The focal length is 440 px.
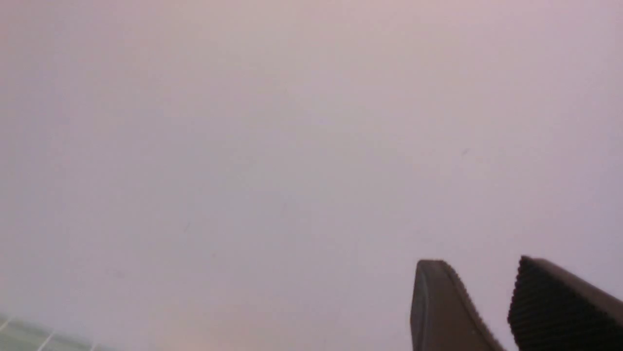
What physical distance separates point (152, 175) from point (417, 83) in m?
0.238

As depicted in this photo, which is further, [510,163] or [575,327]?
[510,163]

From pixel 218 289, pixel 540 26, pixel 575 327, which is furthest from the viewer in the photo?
pixel 218 289

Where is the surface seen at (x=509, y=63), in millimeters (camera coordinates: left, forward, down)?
(-157, 356, -95)

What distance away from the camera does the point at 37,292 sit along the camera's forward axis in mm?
413

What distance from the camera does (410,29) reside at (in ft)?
1.146

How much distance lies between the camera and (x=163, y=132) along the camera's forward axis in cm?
37.2

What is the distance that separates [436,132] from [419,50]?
0.225ft

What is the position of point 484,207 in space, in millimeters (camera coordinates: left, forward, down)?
(-150, 389, 24)

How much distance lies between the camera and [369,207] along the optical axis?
0.389 metres

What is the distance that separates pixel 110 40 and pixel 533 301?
1.169 ft

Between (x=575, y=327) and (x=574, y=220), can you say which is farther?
(x=574, y=220)

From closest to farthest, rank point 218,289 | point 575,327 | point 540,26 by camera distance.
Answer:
point 575,327 < point 540,26 < point 218,289

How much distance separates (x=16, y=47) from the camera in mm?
355

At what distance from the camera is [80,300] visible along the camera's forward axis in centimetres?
41.5

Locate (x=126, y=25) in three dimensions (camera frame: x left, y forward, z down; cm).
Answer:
(14.9, 35.0, -12.3)

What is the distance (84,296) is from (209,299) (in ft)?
0.382

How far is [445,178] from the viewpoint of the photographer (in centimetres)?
38.1

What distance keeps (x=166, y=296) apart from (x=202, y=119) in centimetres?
17.1

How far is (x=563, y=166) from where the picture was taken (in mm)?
379

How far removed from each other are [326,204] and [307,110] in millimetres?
83

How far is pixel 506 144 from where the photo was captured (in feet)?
1.227
